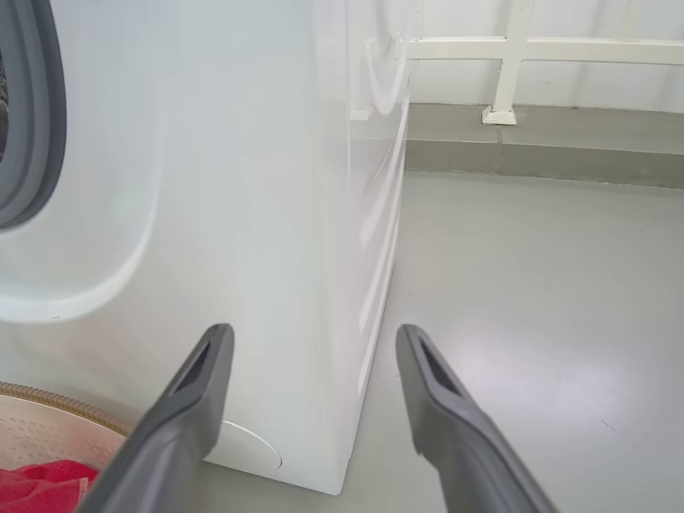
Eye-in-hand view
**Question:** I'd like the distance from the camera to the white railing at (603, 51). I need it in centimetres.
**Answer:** Approx. 78.9 centimetres

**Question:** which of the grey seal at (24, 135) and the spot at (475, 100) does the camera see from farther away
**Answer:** The spot at (475, 100)

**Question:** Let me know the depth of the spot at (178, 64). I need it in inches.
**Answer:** Approx. 5.7 inches

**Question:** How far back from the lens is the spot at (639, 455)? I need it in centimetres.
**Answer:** Approx. 43.4 centimetres

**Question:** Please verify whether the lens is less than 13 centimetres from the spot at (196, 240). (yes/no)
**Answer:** No

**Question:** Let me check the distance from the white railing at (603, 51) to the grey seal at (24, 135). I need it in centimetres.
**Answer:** Approx. 92.2 centimetres

